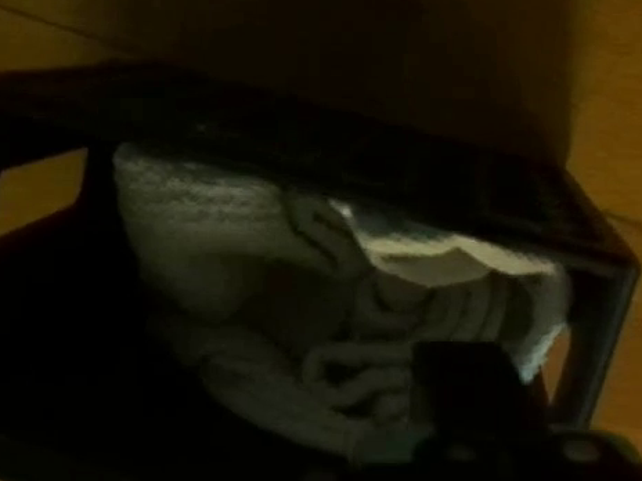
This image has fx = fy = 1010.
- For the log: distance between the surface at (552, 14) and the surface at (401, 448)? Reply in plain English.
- Close to 20 cm.
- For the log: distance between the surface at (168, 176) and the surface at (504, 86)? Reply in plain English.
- Close to 12 cm.
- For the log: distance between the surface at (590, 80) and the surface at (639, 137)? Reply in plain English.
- Close to 2 cm.
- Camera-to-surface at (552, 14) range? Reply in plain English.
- Around 30 cm.
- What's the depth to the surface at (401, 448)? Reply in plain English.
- Roughly 13 cm.
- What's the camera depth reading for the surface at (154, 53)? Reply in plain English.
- Roughly 32 cm.
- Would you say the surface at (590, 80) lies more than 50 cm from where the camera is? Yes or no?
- No.
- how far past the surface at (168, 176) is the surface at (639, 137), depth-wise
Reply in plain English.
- Roughly 8 cm.
